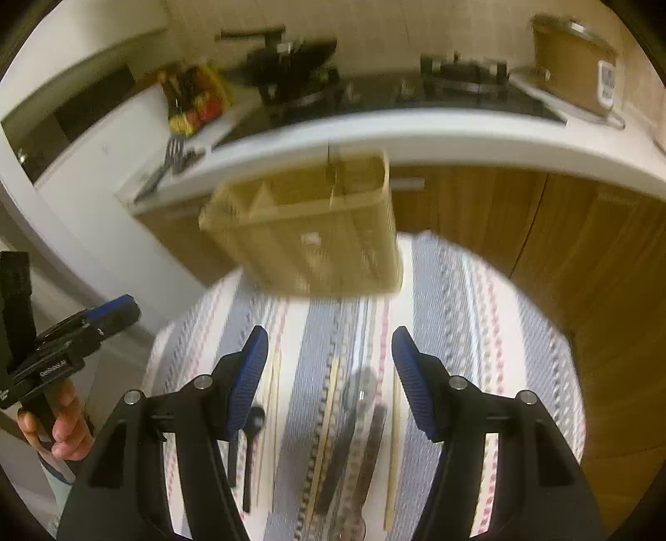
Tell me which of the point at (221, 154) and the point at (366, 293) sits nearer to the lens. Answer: point at (366, 293)
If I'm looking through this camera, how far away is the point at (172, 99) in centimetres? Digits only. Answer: 57
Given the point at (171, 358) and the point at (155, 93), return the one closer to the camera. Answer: point at (171, 358)
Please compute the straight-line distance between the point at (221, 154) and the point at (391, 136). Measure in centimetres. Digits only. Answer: 33
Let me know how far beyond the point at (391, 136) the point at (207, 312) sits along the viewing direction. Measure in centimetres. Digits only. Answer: 5
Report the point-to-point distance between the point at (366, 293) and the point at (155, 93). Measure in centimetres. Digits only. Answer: 94
